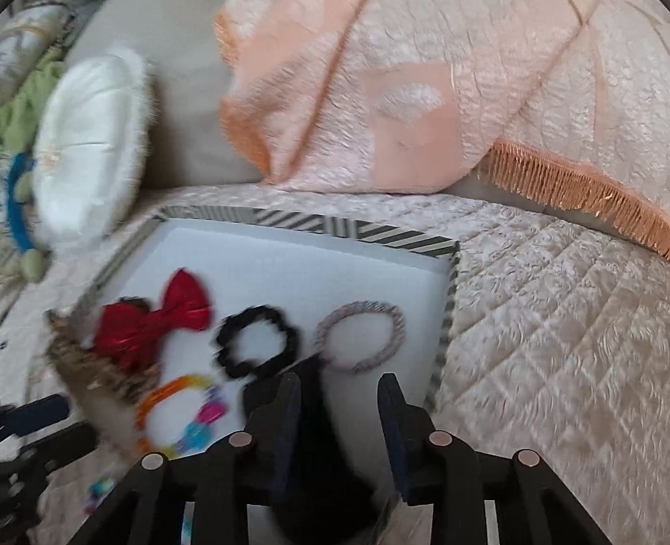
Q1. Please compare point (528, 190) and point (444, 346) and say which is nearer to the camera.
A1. point (444, 346)

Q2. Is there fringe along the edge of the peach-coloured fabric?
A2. Yes, there is.

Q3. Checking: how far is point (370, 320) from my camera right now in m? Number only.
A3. 0.206

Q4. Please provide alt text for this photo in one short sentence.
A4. A robotic gripper is positioned over an open box of hair accessories on a quilted surface.

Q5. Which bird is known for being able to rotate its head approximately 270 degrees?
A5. The owl.

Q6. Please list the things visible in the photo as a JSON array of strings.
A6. ["open box with a striped rim", "red bow", "black hair tie", "pinkish braided band", "multicoloured band", "black fabric item", "black gripper fingers", "peach fringed fabric", "quilted cover", "white padded item"]

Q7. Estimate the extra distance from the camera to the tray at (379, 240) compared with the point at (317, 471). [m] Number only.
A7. 0.115

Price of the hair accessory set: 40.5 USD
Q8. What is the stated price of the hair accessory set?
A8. 40.5 USD

